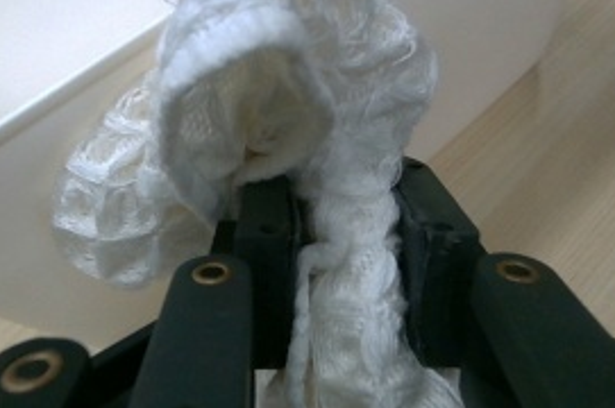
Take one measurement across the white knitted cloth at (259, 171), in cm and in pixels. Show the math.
Physical span ≈ 6.4 cm
Endpoints: (57, 189), (401, 159)
Span in the image = √((401 − 57)² + (189 − 159)²) = 345 px
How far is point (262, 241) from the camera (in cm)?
7.6
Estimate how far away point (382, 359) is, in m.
0.075
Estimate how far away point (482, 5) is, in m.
0.171
